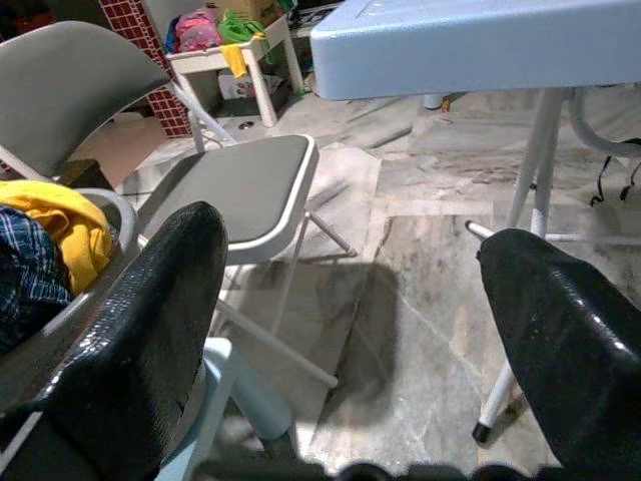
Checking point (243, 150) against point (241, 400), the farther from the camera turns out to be point (243, 150).
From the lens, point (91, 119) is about 783 mm away.
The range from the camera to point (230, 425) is 916 mm.
